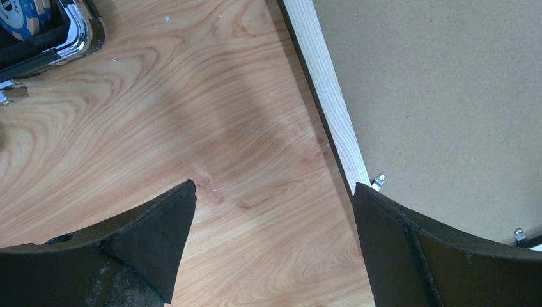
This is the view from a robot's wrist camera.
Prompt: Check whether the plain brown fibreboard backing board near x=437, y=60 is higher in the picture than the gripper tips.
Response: yes

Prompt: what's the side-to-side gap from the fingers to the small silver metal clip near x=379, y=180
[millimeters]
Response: right: 81 mm

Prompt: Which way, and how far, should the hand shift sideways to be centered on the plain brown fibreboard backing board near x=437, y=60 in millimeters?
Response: right: 115 mm

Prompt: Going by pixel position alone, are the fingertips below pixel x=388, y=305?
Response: no

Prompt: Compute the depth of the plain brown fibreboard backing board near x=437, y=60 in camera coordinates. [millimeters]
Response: 193 mm

